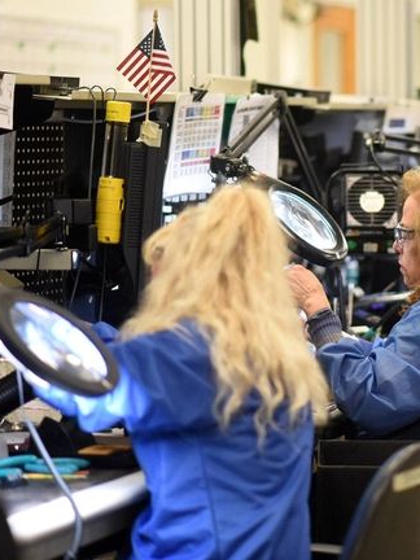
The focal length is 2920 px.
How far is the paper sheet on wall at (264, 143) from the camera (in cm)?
673.3
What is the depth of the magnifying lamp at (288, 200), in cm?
569.1
